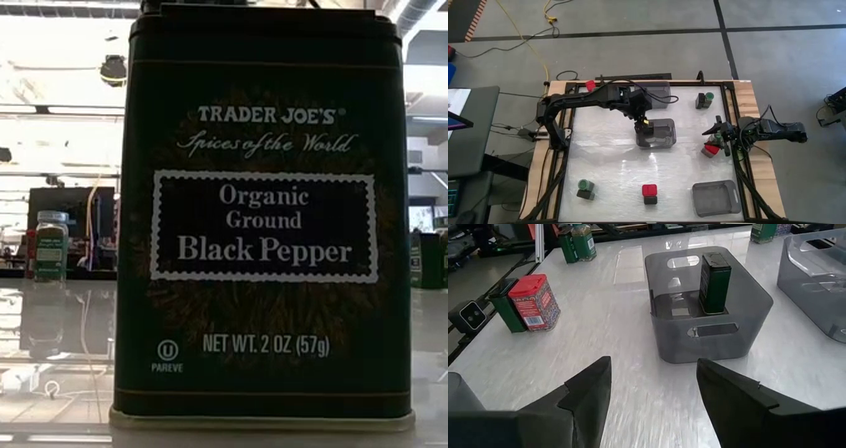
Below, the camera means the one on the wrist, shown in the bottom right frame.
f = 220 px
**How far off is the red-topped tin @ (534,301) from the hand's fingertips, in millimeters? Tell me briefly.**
Measured from the fingertips, the red-topped tin @ (534,301) is 299 millimeters away.

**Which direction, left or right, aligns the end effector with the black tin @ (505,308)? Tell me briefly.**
Relative to the end effector, the black tin @ (505,308) falls on the left.

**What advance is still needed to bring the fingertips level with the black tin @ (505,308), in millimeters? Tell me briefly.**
The approach depth from the fingertips to the black tin @ (505,308) is about 247 millimeters.

